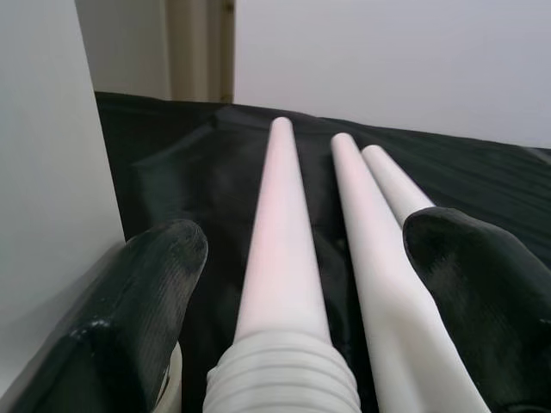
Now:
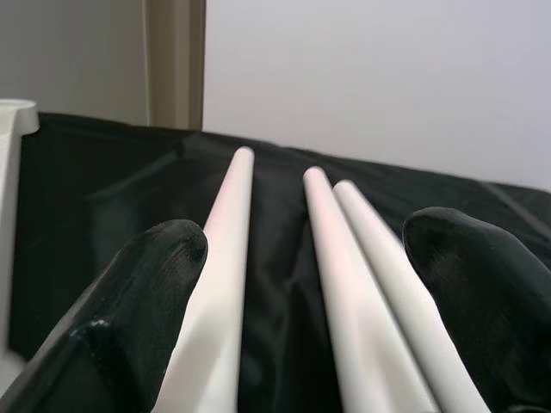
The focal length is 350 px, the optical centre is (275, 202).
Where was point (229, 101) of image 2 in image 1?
[259, 73]
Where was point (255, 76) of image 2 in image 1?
[285, 44]
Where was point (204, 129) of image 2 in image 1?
[234, 102]
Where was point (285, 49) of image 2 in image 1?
[316, 15]
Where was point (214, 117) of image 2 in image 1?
[244, 89]
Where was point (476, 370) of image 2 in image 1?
on the gripper
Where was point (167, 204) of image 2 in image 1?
[209, 171]
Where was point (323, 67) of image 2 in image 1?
[356, 32]
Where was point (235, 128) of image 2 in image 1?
[265, 100]
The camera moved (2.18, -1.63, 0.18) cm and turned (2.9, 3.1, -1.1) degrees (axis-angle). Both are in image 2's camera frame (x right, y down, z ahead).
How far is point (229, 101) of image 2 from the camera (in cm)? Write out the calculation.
Same point in image 1: (259, 73)
Lens distortion: small
Corrected for the turn = (259, 73) rotated by (-2.9, -3.1, 1.1) degrees = (243, 92)
Parallax in x = 243 - 229 = 14 px
Pixels from centre = 243 - 275 = -32 px
Depth = (focal length * move right - pixels from centre * move ahead) / parallax = (350 * 2.18 - (-32) * 0.18) / 14 = (763 - (-5.76)) / 14 = 768.76 / 14 = 54.9 cm
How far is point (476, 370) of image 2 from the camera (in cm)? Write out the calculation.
Same point in image 1: it moves with the camera, so can't triangulate
Depth by eye ~ 7.1 cm
